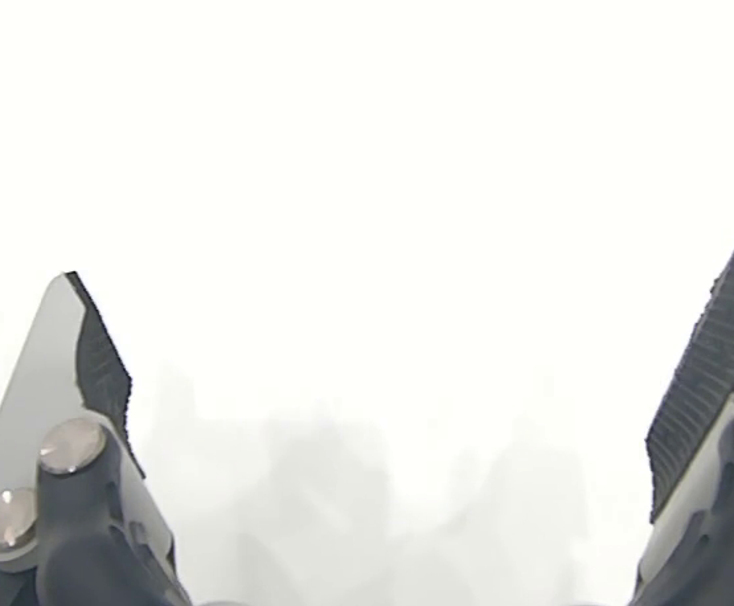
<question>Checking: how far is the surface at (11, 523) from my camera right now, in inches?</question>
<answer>roughly 3.4 in</answer>
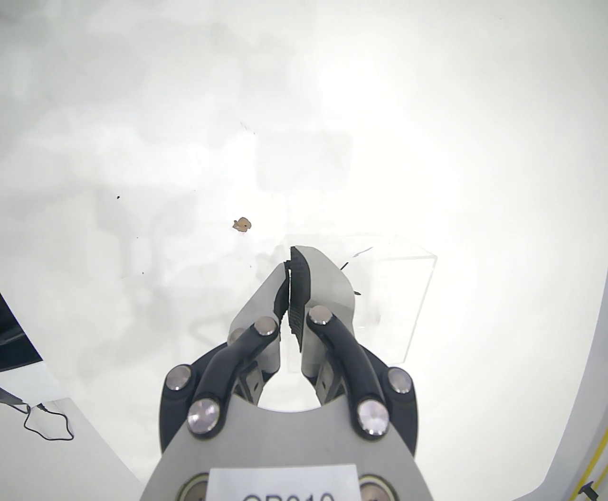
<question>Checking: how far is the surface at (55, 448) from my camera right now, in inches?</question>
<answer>roughly 42.9 in</answer>
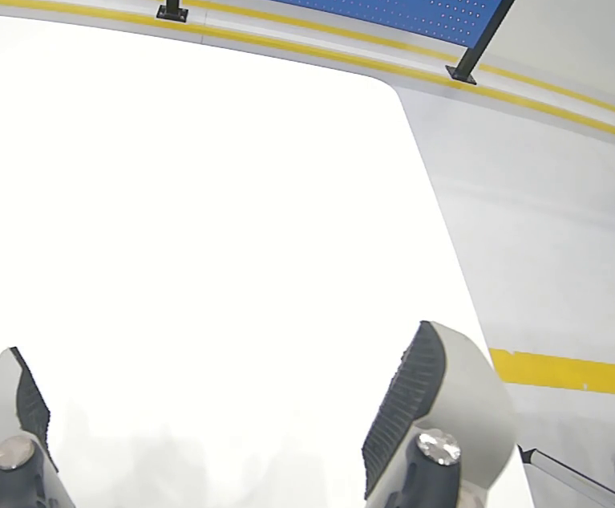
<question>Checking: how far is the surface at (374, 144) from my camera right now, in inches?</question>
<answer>roughly 15.1 in</answer>
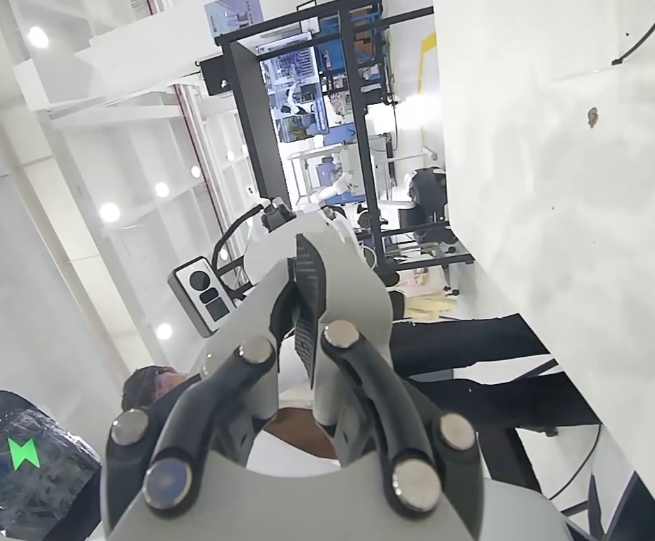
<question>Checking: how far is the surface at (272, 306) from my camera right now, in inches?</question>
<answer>roughly 4.1 in</answer>
